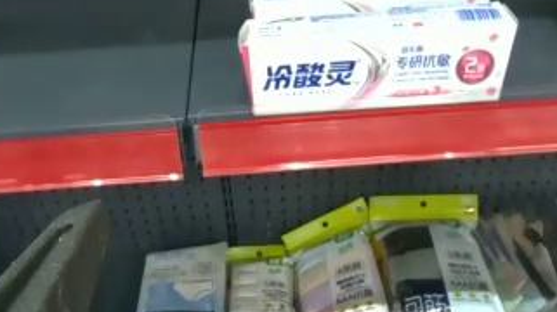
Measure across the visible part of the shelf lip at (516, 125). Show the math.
Physical size ≈ 3.9 cm
Opposite edges: (515, 101), (519, 153)
Size in pixels = √((519 − 515)² + (153 − 101)²) = 52 px
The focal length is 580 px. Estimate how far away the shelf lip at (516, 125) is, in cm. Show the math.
Depth = focal length × physical size ÷ size in pixels = 580 × 3.9 ÷ 52 = 43.5 cm
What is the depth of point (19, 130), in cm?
42.3
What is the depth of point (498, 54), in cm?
40.4
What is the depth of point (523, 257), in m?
0.845
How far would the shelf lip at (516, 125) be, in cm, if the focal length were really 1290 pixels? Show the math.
Depth = focal length × physical size ÷ size in pixels = 1290 × 3.9 ÷ 52 = 96.8 cm
